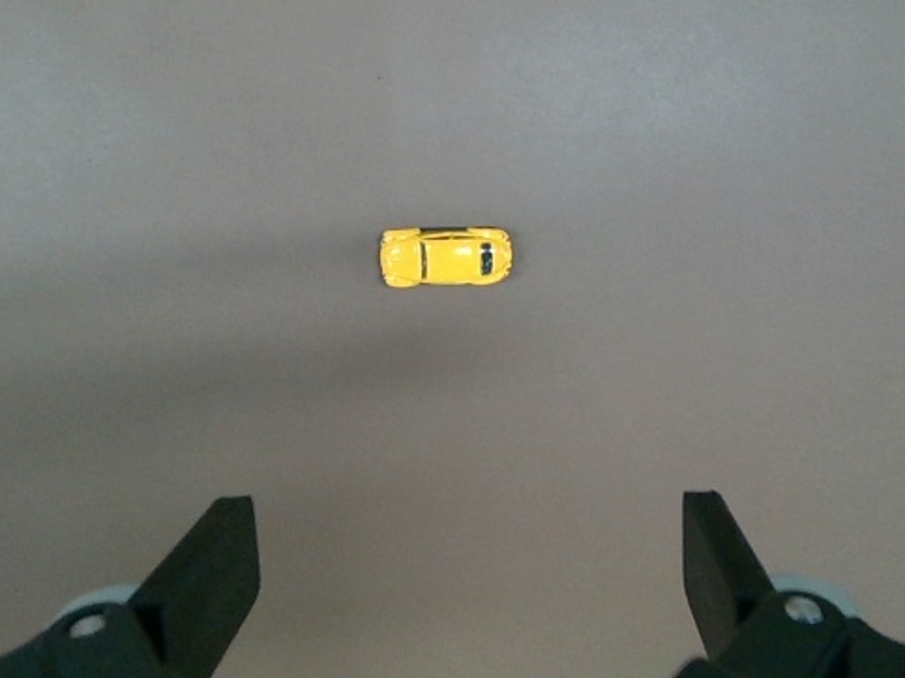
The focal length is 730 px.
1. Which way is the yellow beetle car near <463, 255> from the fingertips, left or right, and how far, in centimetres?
It's 2.8 centimetres left.
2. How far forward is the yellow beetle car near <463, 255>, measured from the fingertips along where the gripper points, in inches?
15.7 inches.
